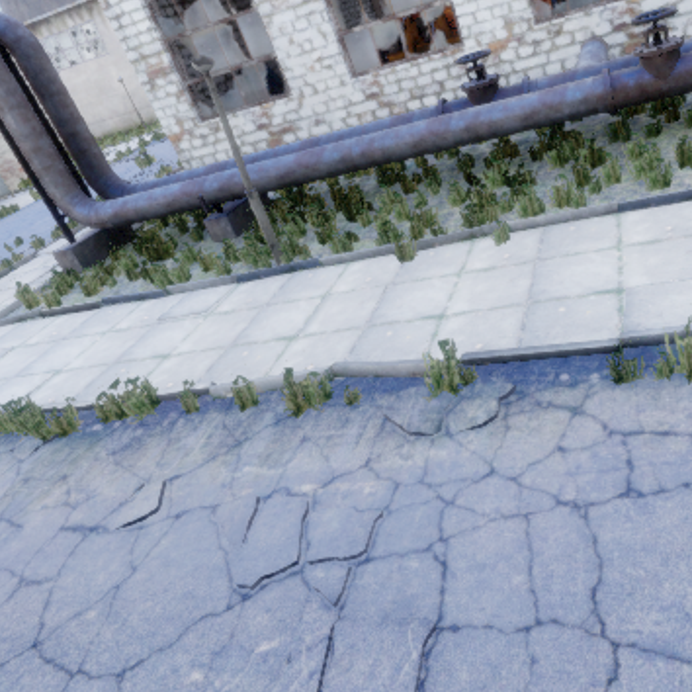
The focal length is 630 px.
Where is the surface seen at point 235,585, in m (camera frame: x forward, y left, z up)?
(4.96, 0.74, -1.71)

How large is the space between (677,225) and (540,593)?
4.92m

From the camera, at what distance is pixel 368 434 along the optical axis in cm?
580

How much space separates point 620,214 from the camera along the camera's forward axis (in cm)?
751

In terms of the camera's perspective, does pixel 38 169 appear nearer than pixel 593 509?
No

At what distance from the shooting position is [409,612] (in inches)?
162

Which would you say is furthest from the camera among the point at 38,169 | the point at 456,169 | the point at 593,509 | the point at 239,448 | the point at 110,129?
the point at 110,129

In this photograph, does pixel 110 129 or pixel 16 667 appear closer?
pixel 16 667

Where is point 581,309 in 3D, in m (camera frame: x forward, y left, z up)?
(6.08, -2.42, 0.37)

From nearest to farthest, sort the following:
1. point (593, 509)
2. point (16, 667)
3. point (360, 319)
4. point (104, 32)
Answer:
point (593, 509), point (16, 667), point (360, 319), point (104, 32)

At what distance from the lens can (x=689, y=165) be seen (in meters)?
7.92

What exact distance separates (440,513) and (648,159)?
6628 mm

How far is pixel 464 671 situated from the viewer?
3644mm

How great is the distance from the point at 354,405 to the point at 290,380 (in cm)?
67

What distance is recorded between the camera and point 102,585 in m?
5.59

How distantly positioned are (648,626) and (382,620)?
1619 mm

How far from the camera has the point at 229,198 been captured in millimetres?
12386

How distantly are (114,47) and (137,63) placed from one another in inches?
1107

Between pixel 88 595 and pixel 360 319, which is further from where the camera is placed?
pixel 360 319

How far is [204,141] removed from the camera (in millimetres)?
17036

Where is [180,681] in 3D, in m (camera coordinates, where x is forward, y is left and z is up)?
(4.47, 0.99, -2.10)

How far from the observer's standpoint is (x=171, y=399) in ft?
25.9

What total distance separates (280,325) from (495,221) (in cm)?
338
